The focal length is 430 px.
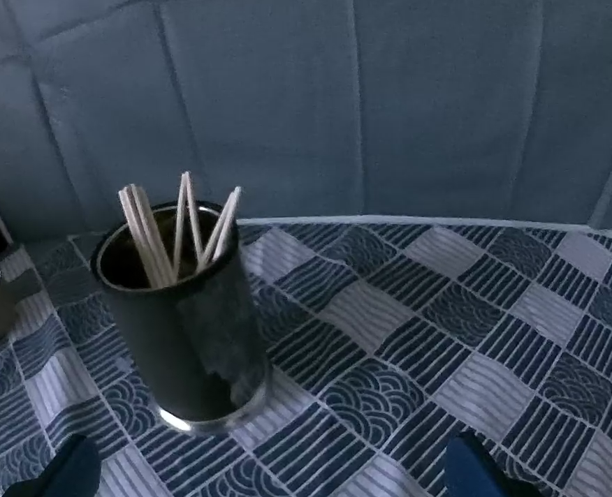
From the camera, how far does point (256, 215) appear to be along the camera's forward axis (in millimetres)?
577

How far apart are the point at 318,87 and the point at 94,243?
1.271 ft

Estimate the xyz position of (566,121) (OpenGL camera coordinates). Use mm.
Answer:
(320, 168, -445)

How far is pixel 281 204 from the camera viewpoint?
22.22 inches

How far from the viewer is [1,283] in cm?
43.2

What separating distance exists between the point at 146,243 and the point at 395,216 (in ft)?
1.135

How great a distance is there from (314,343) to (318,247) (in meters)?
0.151

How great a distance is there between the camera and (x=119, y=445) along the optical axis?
32.8 centimetres

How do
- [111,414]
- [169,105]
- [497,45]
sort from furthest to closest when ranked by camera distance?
[169,105]
[497,45]
[111,414]

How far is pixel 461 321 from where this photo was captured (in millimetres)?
426

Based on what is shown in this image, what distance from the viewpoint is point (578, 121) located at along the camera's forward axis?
1.447 feet

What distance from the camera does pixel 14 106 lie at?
47.7 cm

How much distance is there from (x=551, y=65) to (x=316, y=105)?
28.4cm

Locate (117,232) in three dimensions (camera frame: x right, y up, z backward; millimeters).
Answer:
(-142, 15, -307)

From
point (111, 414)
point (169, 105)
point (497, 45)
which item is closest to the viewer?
point (111, 414)

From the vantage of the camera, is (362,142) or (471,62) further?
(362,142)

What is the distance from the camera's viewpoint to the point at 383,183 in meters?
0.533

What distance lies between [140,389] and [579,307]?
1.614 feet

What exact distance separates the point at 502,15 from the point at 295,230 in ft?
1.232

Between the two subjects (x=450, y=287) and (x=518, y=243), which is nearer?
(x=450, y=287)

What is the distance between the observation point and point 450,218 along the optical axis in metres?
0.553

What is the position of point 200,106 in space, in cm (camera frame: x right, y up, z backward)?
(-12.1, 17.2, -48.3)
